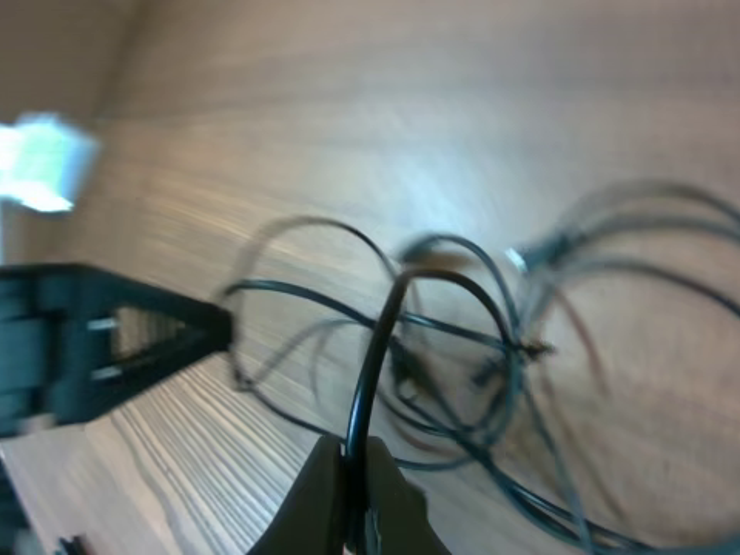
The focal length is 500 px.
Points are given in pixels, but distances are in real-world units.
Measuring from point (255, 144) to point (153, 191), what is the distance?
18.4cm

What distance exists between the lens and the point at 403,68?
38.1cm

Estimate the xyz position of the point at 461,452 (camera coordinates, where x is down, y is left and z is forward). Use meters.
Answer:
(0.098, -0.051, 0.282)

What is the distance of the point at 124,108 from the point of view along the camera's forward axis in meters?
0.705

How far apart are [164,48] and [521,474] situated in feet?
2.253

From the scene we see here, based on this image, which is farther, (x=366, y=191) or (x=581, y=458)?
(x=366, y=191)

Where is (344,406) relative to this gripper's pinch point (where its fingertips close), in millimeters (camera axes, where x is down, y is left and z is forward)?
(52, 14, 244)

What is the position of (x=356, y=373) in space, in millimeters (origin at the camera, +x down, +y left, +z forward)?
(65, 9, 339)

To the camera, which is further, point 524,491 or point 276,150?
point 276,150

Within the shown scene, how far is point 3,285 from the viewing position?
0.587ft

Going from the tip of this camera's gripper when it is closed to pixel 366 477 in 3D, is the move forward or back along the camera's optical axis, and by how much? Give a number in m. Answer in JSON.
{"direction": "back", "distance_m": 0.020}

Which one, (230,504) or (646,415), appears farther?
(230,504)

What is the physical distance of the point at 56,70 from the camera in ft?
2.367

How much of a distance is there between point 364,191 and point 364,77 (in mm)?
103

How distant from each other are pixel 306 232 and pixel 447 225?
130 millimetres

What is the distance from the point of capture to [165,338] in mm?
234

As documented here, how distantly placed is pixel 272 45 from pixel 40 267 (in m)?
0.382

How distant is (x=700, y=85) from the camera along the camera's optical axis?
0.827 ft

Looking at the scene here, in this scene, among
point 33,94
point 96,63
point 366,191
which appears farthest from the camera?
point 96,63

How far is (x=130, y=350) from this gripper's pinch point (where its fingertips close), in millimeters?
169

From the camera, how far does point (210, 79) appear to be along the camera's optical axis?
56.5 cm

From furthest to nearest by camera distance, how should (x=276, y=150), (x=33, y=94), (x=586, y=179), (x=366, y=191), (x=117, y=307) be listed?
(x=33, y=94), (x=276, y=150), (x=366, y=191), (x=586, y=179), (x=117, y=307)

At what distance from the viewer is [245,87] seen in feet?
1.683

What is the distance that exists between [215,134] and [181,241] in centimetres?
12.0

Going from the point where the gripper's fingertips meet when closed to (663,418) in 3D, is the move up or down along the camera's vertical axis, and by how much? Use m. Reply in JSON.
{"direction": "down", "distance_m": 0.029}

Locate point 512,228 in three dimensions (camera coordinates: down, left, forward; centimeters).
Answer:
(-2.8, -8.3, 29.5)

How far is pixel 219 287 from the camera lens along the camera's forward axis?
1.502ft
